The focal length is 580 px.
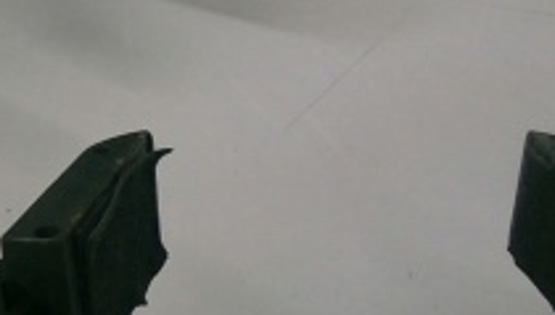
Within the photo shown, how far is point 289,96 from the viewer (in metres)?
0.25

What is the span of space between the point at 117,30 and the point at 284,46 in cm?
9.9

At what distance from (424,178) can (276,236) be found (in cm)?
5.7

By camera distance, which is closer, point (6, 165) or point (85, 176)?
point (85, 176)

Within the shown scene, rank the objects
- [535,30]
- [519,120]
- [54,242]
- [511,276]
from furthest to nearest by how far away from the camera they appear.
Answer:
[535,30], [519,120], [511,276], [54,242]

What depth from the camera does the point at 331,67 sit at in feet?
0.87

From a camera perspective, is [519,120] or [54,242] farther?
[519,120]

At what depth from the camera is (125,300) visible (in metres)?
0.09

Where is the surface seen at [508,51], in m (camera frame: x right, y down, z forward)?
(0.105, -0.048, 0.257)

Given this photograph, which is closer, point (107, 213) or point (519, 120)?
point (107, 213)

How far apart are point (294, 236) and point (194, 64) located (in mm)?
125

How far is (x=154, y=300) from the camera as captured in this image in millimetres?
180

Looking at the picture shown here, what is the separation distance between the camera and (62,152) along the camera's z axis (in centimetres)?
24.2

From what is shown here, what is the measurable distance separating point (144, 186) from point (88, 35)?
251 millimetres

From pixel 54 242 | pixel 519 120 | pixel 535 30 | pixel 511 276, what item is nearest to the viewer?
pixel 54 242

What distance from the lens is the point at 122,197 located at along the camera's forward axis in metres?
0.08

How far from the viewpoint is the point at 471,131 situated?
0.22 m

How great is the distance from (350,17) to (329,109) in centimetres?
8.0

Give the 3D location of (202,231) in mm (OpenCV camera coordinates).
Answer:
(-26, 25, 199)

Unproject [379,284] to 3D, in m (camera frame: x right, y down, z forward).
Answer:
(0.031, 0.038, 0.174)

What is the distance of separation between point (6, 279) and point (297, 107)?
0.18 meters

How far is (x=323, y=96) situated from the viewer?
0.25 metres

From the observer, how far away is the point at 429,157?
21.3 centimetres
